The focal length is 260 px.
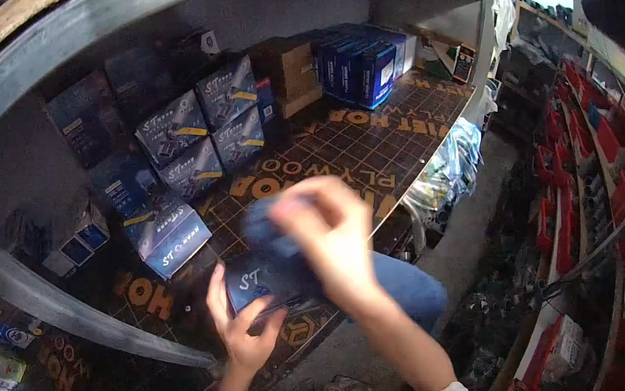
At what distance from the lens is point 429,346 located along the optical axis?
220mm

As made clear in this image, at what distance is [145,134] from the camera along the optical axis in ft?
1.17

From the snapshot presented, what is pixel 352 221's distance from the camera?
21.5 cm

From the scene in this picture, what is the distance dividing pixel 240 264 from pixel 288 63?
59.5 centimetres

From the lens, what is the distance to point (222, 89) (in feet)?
1.38

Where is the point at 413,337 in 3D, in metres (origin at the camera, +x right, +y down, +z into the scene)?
(0.107, 0.141, 0.216)

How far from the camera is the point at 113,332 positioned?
12.8 cm

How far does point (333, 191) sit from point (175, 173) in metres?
0.35

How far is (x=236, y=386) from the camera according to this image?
24.9 centimetres

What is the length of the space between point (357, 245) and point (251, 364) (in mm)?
197

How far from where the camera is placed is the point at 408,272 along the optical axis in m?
0.27

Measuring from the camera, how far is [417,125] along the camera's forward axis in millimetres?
638

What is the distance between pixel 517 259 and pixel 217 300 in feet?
5.62

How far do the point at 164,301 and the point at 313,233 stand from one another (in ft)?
1.13

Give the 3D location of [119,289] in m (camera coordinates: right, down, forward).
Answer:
(-0.376, 0.188, 0.377)

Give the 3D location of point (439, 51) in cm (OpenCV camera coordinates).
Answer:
(50.9, -54.9, 78.8)

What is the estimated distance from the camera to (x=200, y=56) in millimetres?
420
